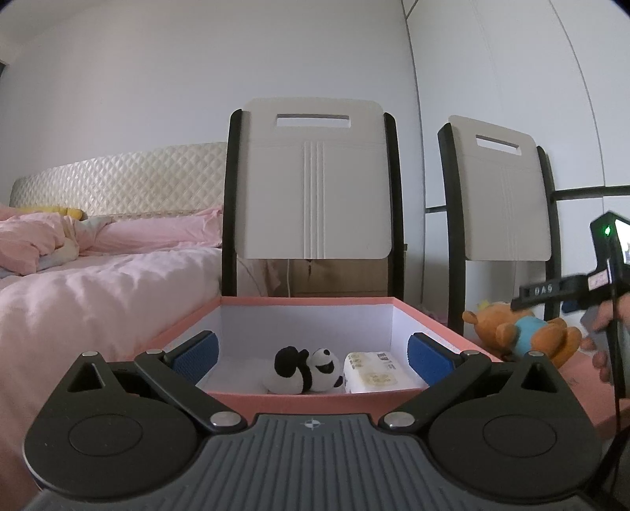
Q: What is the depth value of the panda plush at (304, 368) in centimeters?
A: Maybe 36.7 centimetres.
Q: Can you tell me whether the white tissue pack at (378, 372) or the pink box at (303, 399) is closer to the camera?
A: The pink box is the nearer one.
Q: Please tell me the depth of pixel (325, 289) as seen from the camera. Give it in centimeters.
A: 98.3 centimetres or so.
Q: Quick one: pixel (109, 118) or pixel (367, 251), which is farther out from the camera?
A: Pixel (109, 118) lies farther out.
